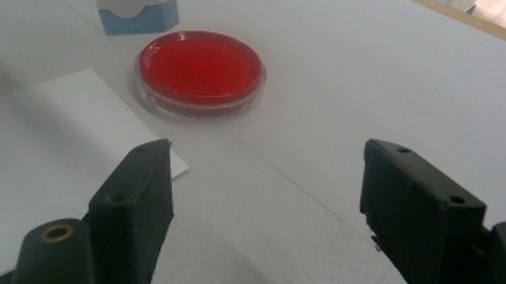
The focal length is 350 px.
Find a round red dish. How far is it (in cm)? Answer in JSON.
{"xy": [201, 72], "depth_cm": 21.2}
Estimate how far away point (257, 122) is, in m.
0.20
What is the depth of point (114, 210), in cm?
7.0
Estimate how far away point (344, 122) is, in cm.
21.5
